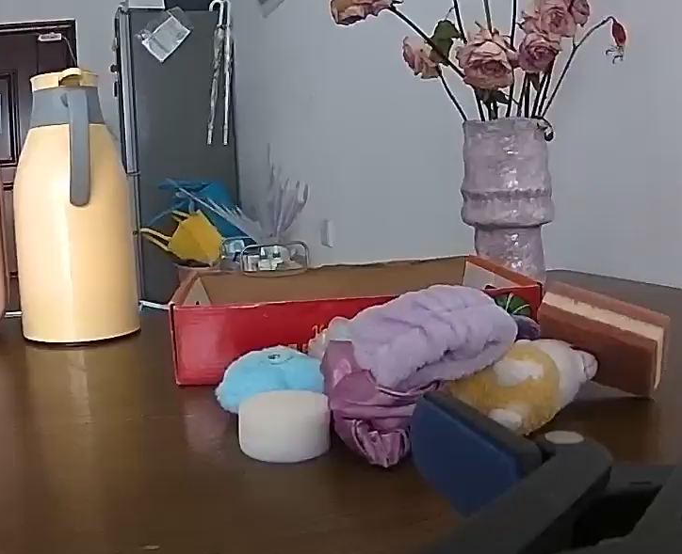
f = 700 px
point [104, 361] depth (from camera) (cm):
66.4
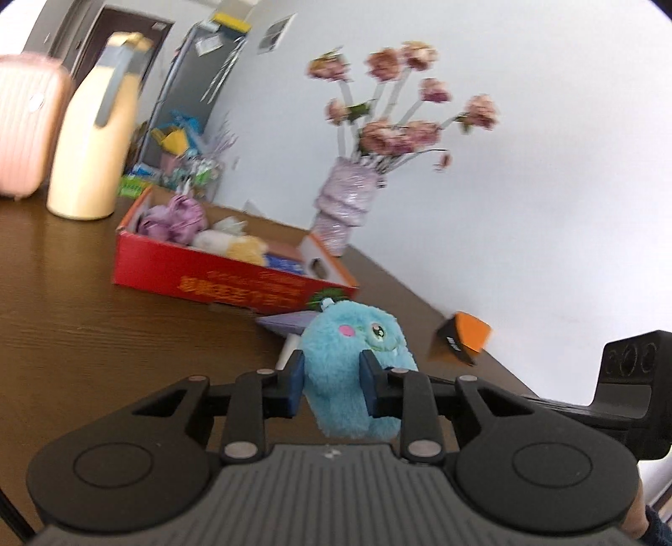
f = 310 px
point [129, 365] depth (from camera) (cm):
22.8
